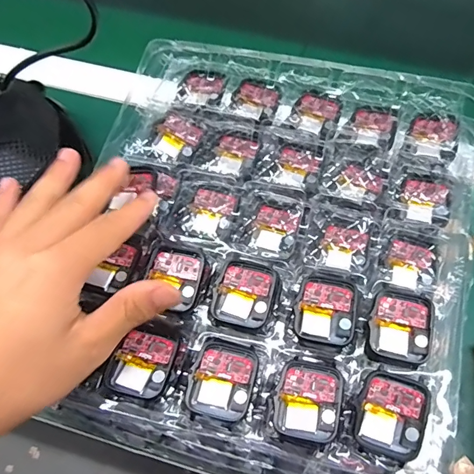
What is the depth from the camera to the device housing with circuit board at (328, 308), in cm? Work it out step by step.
Edges: (324, 278), (324, 344)
Physical size across the line of sight ≈ 4.2 cm
Size in pixels = 344 - 278 = 66 px
Focal length ≈ 410 px
Depth = focal length × physical size / size in pixels = 410 × 4.2 / 66 = 26.1 cm
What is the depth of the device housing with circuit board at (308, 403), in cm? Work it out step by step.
Edges: (314, 365), (299, 440)
Physical size across the line of sight ≈ 4.5 cm
Size in pixels = √((314 - 299)² + (440 - 365)²) = 76 px
Depth = focal length × physical size / size in pixels = 410 × 4.5 / 76 = 24.3 cm
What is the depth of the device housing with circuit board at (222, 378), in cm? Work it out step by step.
Edges: (233, 347), (212, 418)
Physical size across the line of sight ≈ 4.4 cm
Size in pixels = √((233 - 212)² + (418 - 347)²) = 74 px
Depth = focal length × physical size / size in pixels = 410 × 4.4 / 74 = 24.4 cm
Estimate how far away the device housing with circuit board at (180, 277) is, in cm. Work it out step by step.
Edges: (174, 247), (174, 311)
Physical size across the line of sight ≈ 4.3 cm
Size in pixels = 311 - 247 = 64 px
Depth = focal length × physical size / size in pixels = 410 × 4.3 / 64 = 27.5 cm
